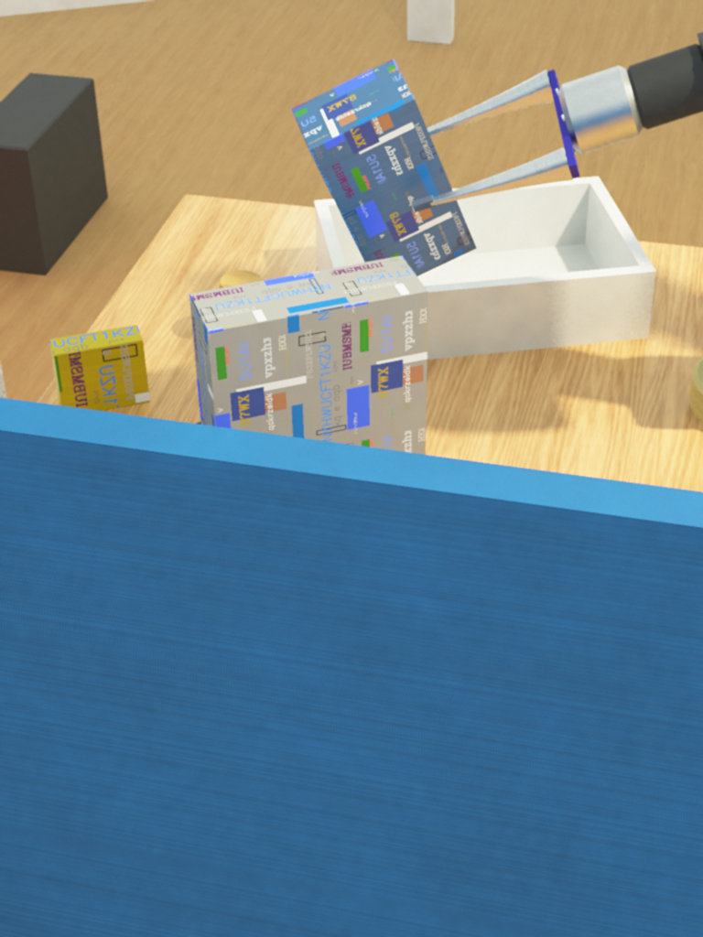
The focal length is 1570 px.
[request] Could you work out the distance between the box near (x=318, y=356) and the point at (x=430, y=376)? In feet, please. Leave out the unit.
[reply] 1
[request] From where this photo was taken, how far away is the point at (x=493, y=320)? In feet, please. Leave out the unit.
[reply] 5
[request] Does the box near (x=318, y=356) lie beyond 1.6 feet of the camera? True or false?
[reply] true
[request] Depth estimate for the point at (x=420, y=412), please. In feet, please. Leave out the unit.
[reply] 4
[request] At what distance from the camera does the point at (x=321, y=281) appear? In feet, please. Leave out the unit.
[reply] 4
